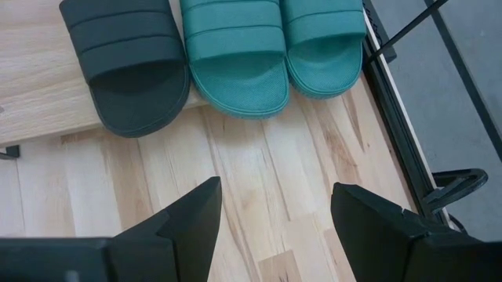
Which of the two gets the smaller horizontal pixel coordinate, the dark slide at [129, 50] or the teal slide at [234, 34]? the dark slide
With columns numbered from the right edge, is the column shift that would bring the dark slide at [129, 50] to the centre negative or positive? negative
